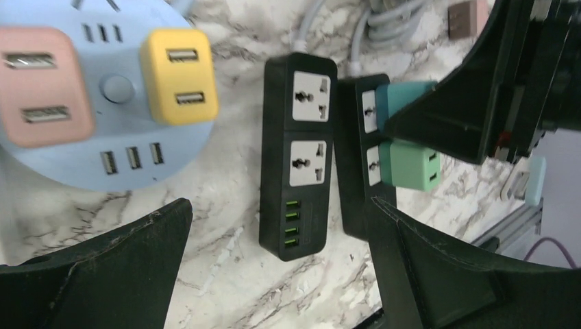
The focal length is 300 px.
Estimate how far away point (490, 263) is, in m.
0.068
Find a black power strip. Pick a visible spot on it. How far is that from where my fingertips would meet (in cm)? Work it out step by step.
Where the fingertips would meet: at (278, 205), depth ≈ 14.9 cm
Black power strip: at (299, 73), depth ≈ 21.2 cm
Forward = object depth − fingertip depth = 21.2 − 14.9 = 6.3 cm
Right of the fingertips ≈ 1.2 cm
Down from the fingertips ≈ -8.6 cm
Straight-line distance = √(forward² + right² + down²) = √(6.3² + 1.2² + (-8.6)²) = 10.7 cm
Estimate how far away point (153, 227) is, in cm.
10.5
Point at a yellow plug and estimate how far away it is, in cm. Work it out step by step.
Location: (176, 53)
Opposite edges: (171, 29), (186, 124)
Size in the image = √((186 − 171)² + (124 − 29)²) = 96 px
Real size ≈ 4.0 cm
Depth = focal length × real size / size in the image = 300 × 4.0 / 96 = 12.5 cm
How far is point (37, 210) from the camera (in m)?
0.164
